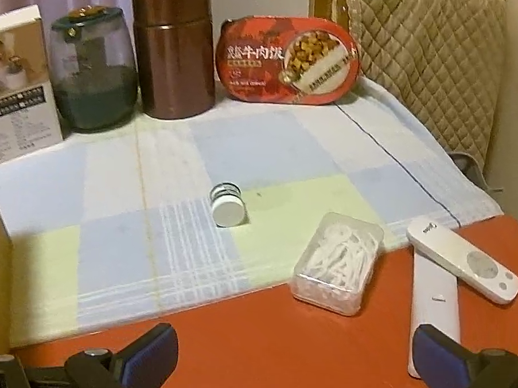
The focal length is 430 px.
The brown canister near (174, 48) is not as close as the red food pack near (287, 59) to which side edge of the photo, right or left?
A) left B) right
B)
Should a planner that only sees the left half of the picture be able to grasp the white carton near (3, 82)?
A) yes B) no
A)
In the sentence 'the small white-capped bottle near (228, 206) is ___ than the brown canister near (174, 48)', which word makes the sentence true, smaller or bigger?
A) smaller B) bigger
A)
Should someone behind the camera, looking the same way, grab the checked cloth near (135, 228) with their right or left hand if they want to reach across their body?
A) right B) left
A)
